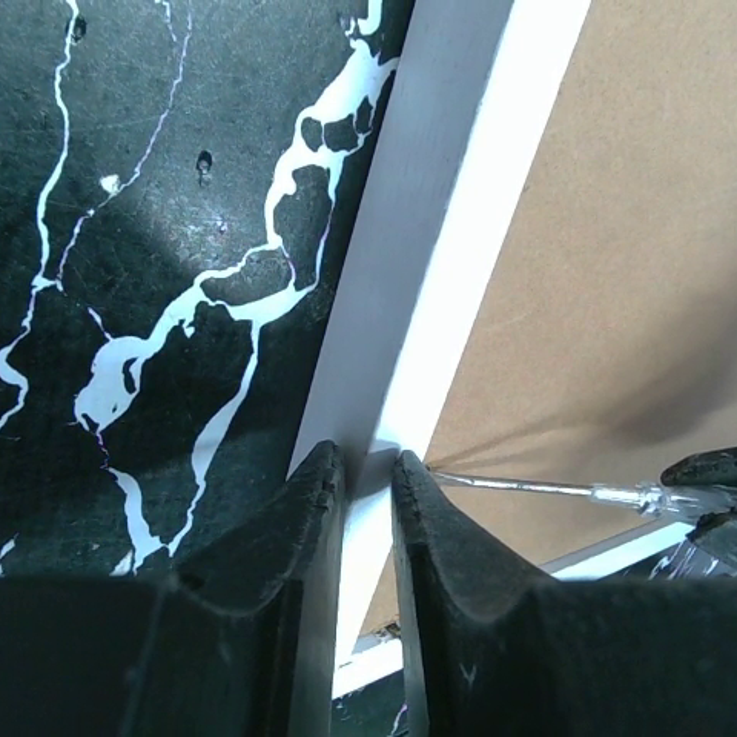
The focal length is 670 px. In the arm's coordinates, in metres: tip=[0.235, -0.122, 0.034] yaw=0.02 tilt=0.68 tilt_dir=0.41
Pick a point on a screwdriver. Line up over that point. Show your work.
Screwdriver: at (711, 499)
Going straight down, the gripper lands at: (366, 453)
Error right in the image ~ 0.093 m
Error up in the image ~ -0.039 m
Image right, in the arm's axes = (cos(yaw), sin(yaw)) = (cos(0.02), sin(0.02)) = (1.000, 0.020)
Image up, in the arm's axes = (-sin(yaw), cos(yaw)) = (-0.020, 1.000)
Move = error right * image right + error up * image up = 0.093 * (1.000, 0.020) + (-0.039) * (-0.020, 1.000) = (0.094, -0.037) m
Target = tip + move = (0.235, -0.122) + (0.094, -0.037) = (0.329, -0.159) m
Distance to move = sqrt(0.094**2 + (-0.037)**2) = 0.101 m
Lined up already (within 0.02 m)? 0.101 >= 0.02, so no
